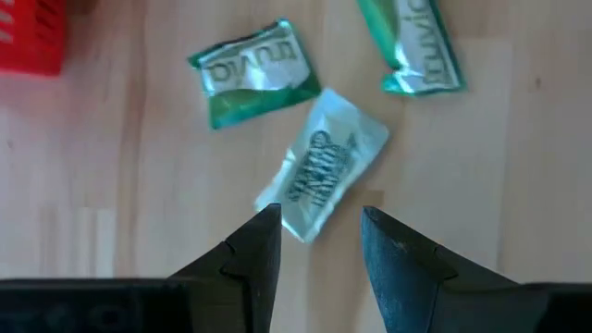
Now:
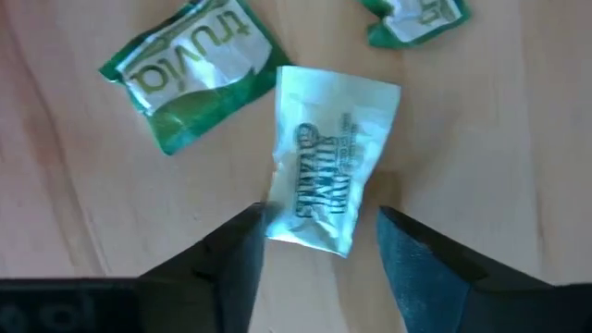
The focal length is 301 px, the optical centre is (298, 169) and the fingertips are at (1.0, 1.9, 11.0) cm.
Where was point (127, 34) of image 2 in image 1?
[213, 40]
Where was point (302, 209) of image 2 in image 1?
[292, 192]
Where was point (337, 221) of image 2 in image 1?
[314, 211]
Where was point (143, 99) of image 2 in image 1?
[210, 84]
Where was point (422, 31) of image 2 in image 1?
[423, 87]
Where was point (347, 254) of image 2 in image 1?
[311, 242]
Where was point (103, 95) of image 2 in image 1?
[184, 75]
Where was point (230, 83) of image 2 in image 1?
[272, 89]
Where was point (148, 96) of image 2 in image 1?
[213, 83]
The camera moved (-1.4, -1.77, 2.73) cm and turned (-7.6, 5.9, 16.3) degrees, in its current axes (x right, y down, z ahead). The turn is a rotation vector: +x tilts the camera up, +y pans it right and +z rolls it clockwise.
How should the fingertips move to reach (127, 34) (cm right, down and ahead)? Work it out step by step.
In image 1: (213, 40)
Lens distortion: small
Corrected for the turn = (213, 40) rotated by (7.6, -5.9, -16.3) degrees = (129, 21)
Parallax in y = 21 - 34 = -13 px
Pixels from centre = 21 - 169 = -148 px
Depth = (focal length × move down - pixels from centre × move ahead) / parallax = (301 × (-1.77) - (-148) × 2.73) / (-13) = (-532.77 - (-404.04)) / (-13) = -128.73 / (-13) = 9.9 cm
Right of the camera = (x - centre x) × depth / focal length = (127 - 298) × 9.9 / 301 = -5.6 cm
Down from the camera = (y - centre y) × depth / focal length = (34 - 169) × 9.9 / 301 = -4.4 cm
From the fingertips = (right, down, depth) - fingertips = (-5.6, -4.4, 9.9) - (1.0, 1.9, 11.0) = (-6.6, -6.3, -1.1) cm
Would the fingertips close on that exact spot? no
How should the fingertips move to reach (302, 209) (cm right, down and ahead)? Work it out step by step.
In image 1: (292, 192)
Lens distortion: small
Corrected for the turn = (292, 192) rotated by (7.6, -5.9, -16.3) degrees = (262, 158)
Parallax in y = 158 - 209 = -51 px
Pixels from centre = 158 - 169 = -11 px
Depth = (focal length × move down - pixels from centre × move ahead) / parallax = (301 × (-1.77) - (-11) × 2.73) / (-51) = (-532.77 - (-30.03)) / (-51) = -502.74 / (-51) = 9.9 cm
Right of the camera = (x - centre x) × depth / focal length = (302 - 298) × 9.9 / 301 = 0.1 cm
Down from the camera = (y - centre y) × depth / focal length = (209 - 169) × 9.9 / 301 = 1.3 cm
From the fingertips = (right, down, depth) - fingertips = (0.1, 1.3, 9.9) - (1.0, 1.9, 11.0) = (-0.9, -0.6, -1.1) cm
Would the fingertips close on that exact spot? yes
